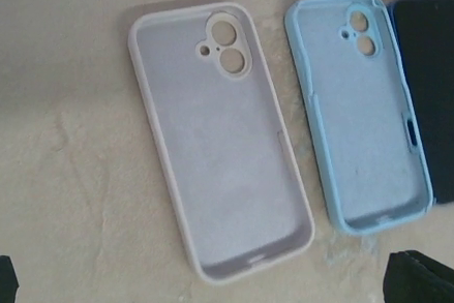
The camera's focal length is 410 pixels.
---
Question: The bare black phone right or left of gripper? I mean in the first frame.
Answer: right

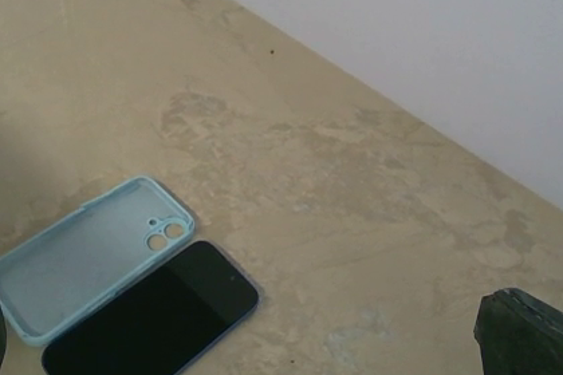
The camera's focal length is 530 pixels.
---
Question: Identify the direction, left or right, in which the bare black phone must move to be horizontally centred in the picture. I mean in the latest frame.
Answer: right

